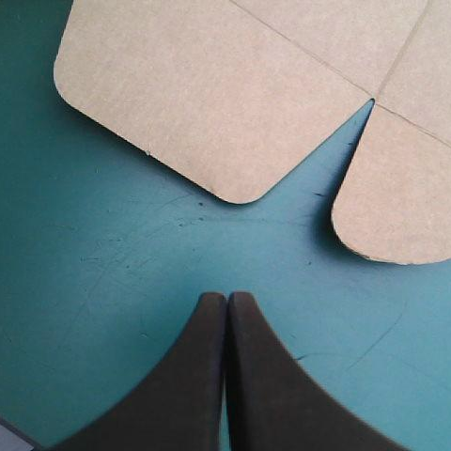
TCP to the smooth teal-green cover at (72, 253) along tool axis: 12 cm
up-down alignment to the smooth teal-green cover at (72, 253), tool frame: 4 cm down
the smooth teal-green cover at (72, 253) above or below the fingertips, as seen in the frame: above
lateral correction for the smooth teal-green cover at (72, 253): 8 cm to the left
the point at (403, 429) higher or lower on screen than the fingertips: lower
